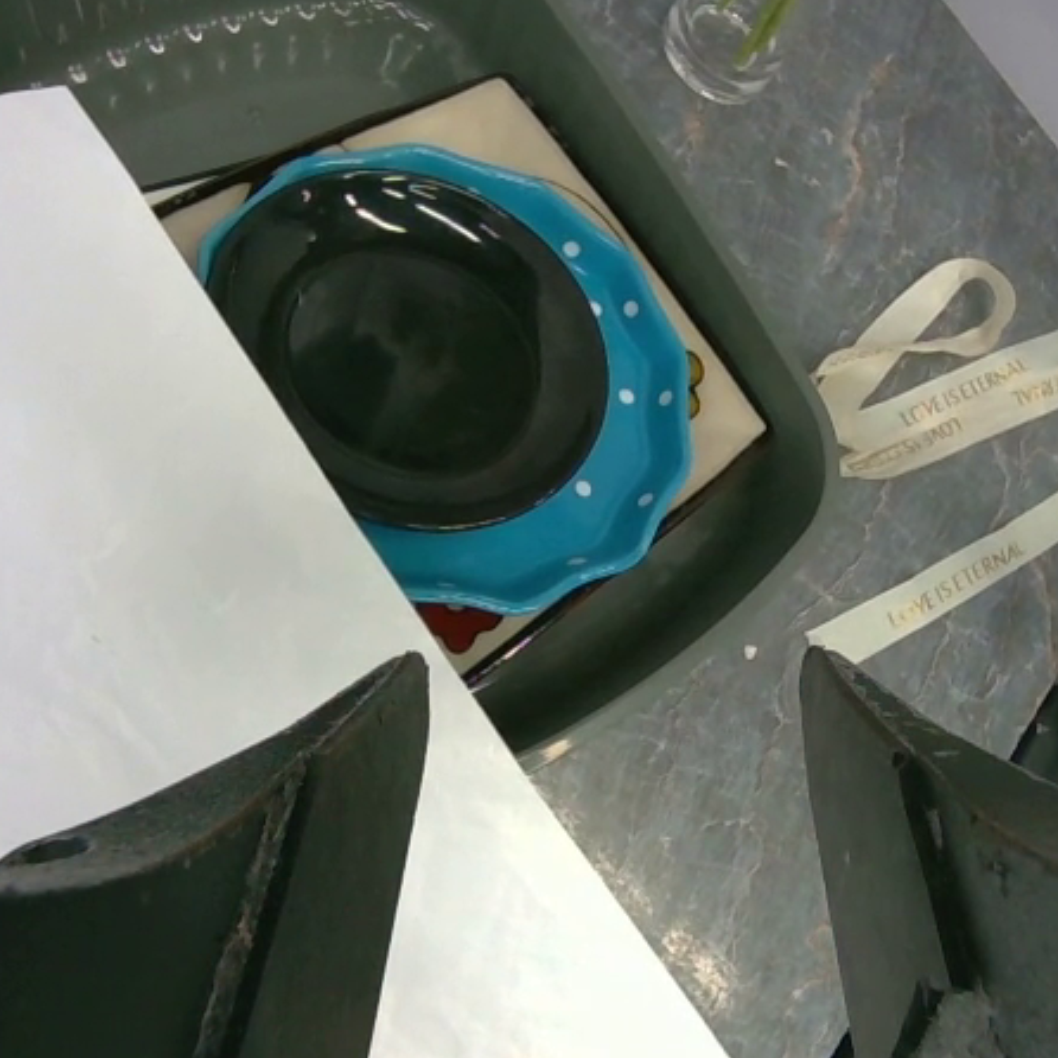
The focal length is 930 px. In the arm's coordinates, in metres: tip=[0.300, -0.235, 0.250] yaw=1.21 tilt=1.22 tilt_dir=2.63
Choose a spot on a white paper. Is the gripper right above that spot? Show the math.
White paper: pixel (112, 572)
Where the gripper would land: (377, 781)
Offset right in the picture ≈ -0.096 m
Offset up in the picture ≈ 0.057 m
Picture right, in the arm's axes = (cos(yaw), sin(yaw)) = (cos(1.21), sin(1.21)) = (0.353, 0.936)
Picture up, in the arm's axes = (-sin(yaw), cos(yaw)) = (-0.936, 0.353)
Move = offset right × picture right + offset up × picture up = -0.096 × (0.353, 0.936) + 0.057 × (-0.936, 0.353) = (-0.087, -0.070) m
New position = tip + move = (0.300, -0.235) + (-0.087, -0.070) = (0.213, -0.305) m
Length of the move = √((-0.087)² + (-0.070)²) = 0.112 m
Lined up (within 0.02 m)? 0.112 ≥ 0.02, so no
